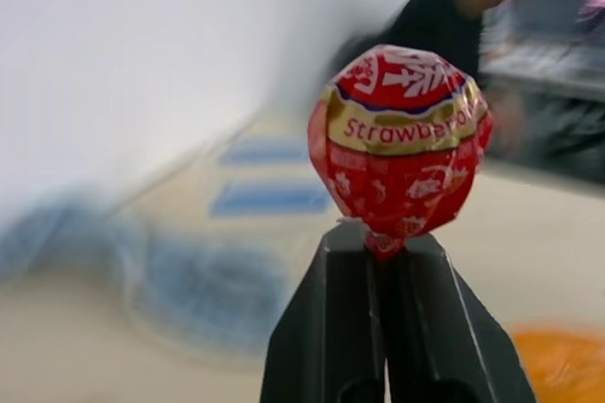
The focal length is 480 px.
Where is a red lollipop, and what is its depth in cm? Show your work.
Pixel: (400, 128)
Opposite edges: (355, 60), (451, 219)
Apparent size = √((451 - 355)² + (219 - 60)²) = 186 px
Actual size ≈ 2.9 cm
Depth = focal length × actual size / apparent size = 480 × 2.9 / 186 = 7.5 cm
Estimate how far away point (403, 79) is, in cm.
7.0
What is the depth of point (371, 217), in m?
0.074
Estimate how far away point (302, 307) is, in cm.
6.8
